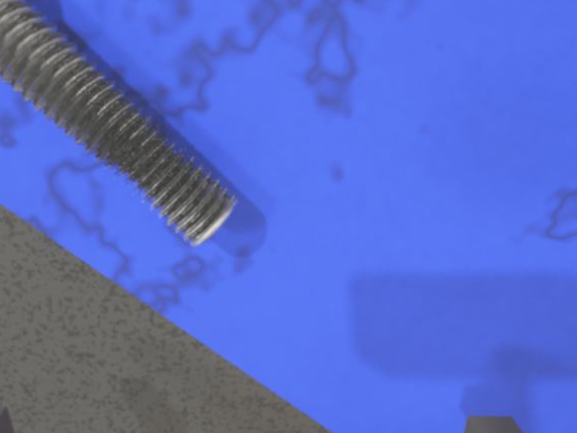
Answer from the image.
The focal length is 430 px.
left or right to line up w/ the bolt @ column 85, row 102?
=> left
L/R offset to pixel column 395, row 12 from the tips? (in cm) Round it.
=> 3 to the right
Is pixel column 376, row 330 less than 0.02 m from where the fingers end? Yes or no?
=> No
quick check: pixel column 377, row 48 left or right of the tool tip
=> right
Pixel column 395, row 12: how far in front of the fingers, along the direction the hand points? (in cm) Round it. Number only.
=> 3
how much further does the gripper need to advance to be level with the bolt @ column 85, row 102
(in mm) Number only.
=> 17
